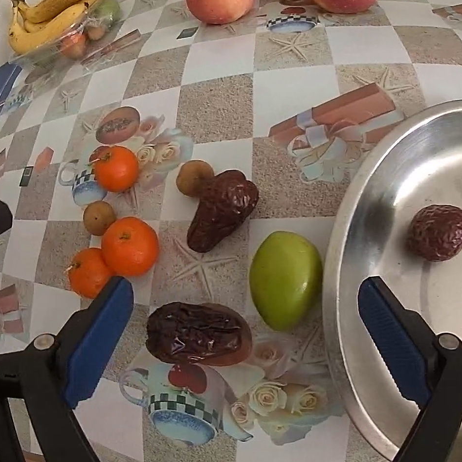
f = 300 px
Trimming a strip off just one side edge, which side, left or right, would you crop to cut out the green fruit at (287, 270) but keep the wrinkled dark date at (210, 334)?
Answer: right
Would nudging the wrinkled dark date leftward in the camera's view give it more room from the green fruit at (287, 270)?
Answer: yes
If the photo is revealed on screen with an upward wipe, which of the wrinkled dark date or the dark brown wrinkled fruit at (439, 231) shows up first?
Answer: the wrinkled dark date
